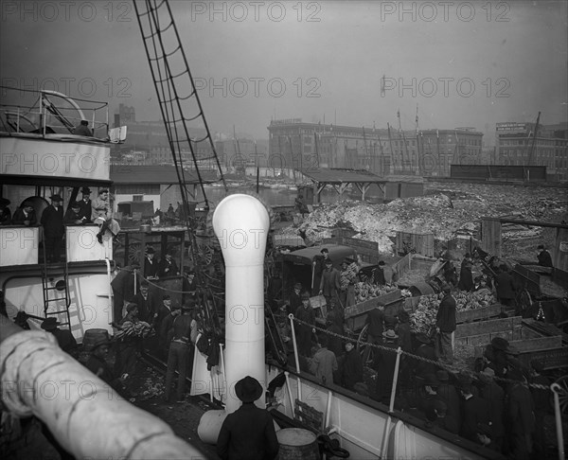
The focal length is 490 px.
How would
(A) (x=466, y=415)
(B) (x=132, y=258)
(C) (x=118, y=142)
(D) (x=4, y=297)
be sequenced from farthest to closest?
(B) (x=132, y=258)
(C) (x=118, y=142)
(D) (x=4, y=297)
(A) (x=466, y=415)

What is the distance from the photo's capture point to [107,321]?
34.1 ft

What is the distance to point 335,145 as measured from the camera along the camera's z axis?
73875 mm

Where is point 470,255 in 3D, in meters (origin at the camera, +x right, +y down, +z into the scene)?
(6.77, 0.91, 17.86)

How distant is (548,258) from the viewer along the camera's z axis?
1451 cm

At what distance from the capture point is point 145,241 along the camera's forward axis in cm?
1725

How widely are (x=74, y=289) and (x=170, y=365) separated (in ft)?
10.6

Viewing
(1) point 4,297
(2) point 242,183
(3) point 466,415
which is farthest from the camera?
(2) point 242,183

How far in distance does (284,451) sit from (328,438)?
31.2 inches

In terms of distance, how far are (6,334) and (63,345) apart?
182 inches

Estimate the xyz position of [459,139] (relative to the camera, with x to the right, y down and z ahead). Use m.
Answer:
(23.61, -12.16, 66.00)

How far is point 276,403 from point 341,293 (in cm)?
630

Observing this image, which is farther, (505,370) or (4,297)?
(4,297)

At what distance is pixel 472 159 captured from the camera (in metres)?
62.2

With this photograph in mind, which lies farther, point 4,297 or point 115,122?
point 115,122

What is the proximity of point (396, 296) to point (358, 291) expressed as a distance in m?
1.50

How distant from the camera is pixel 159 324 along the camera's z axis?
9.67 meters

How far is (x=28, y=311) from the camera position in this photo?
30.8ft

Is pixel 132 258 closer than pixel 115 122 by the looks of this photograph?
Yes

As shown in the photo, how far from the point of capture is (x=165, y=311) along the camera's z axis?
9.45 metres

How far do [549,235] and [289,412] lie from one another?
1922 cm

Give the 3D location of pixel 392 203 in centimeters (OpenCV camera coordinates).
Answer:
(671, -161, 3041)

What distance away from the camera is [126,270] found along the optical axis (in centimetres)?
1079
